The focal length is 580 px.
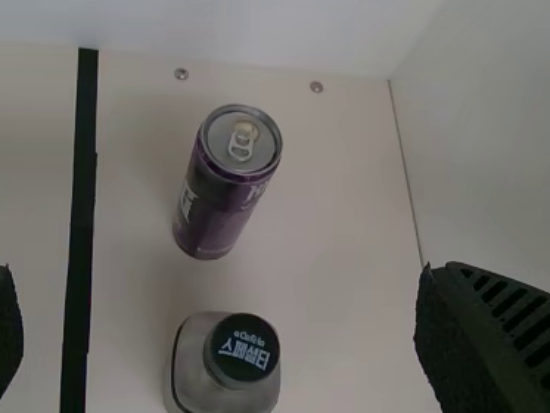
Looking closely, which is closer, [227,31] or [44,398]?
[44,398]

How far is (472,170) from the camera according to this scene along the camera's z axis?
0.499m

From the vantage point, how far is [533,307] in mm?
94

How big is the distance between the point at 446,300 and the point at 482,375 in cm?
1.8

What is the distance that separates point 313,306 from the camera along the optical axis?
19.89 inches

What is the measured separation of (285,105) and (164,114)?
0.123 metres

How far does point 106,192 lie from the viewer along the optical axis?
1.641 feet

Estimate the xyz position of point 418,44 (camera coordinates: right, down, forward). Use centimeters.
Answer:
(14.2, -16.0, 59.0)

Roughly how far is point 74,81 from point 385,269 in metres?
0.337

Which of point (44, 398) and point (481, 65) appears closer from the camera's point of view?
point (44, 398)

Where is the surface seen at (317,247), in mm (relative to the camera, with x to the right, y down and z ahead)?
(39, 38, 532)

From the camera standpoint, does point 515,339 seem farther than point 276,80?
No

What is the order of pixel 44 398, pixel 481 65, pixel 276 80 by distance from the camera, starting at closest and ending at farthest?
pixel 44 398 → pixel 481 65 → pixel 276 80

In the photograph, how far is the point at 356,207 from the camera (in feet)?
1.843

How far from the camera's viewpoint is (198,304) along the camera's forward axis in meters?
0.478

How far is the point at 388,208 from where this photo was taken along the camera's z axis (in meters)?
0.571

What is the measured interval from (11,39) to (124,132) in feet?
0.453

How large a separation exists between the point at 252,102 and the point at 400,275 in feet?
0.725

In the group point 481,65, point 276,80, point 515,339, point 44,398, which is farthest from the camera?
point 276,80

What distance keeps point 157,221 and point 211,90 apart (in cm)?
15.2

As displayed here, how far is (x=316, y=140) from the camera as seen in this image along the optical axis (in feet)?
1.914

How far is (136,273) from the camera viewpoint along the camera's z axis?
0.476 meters

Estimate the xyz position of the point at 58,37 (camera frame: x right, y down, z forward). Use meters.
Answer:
(-0.201, -0.156, 0.542)
